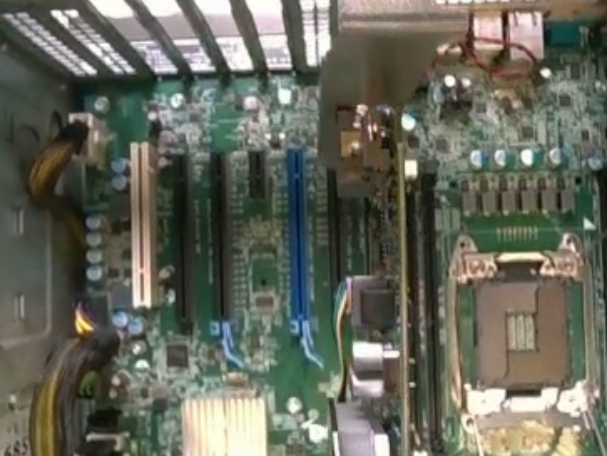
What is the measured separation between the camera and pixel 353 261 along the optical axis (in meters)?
0.350

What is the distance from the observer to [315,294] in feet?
1.144

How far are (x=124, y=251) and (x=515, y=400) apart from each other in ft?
0.725

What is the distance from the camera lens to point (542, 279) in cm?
34.3

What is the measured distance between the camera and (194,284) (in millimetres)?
352

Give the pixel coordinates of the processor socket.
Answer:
(515, 328)

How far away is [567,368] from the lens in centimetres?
33.9

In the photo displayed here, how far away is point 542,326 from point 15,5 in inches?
11.33

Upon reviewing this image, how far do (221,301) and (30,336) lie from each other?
9.4 centimetres

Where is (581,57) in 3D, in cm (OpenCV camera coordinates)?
(14.9, -9.2, 35.3)

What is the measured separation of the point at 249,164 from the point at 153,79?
74 millimetres

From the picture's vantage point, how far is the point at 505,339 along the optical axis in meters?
0.342

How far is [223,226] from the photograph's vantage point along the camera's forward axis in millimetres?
349

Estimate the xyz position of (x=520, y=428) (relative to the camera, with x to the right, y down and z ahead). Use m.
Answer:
(0.114, 0.105, 0.339)

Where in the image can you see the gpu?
(372, 339)

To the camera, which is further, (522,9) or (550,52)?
(550,52)

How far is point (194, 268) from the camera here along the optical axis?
35.3 cm

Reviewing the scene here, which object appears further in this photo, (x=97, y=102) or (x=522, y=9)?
(x=97, y=102)

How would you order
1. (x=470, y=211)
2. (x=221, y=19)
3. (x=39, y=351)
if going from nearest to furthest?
1. (x=221, y=19)
2. (x=39, y=351)
3. (x=470, y=211)
